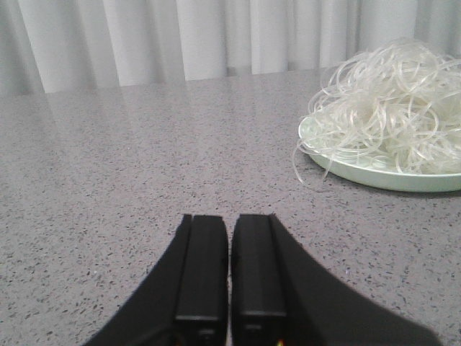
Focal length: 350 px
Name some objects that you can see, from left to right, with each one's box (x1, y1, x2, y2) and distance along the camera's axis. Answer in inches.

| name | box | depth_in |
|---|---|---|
| white noodle pile | [298, 39, 461, 174] | 11.5 |
| green plate | [298, 119, 461, 192] | 10.7 |

